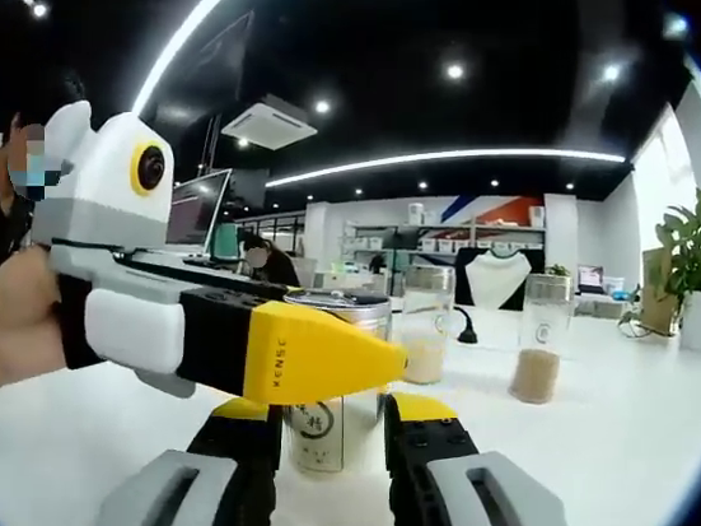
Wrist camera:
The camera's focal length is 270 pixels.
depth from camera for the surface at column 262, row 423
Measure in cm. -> 8.0 centimetres.
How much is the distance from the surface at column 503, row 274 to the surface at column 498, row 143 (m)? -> ~3.404 metres
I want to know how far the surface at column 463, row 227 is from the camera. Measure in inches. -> It's roughly 189.6 inches from the lens.
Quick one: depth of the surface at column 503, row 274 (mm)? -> I'd say 1002 millimetres.
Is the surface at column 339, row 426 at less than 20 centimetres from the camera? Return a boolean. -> true
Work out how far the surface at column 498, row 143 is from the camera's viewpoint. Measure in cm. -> The camera is 334.4 centimetres from the surface at column 498, row 143.
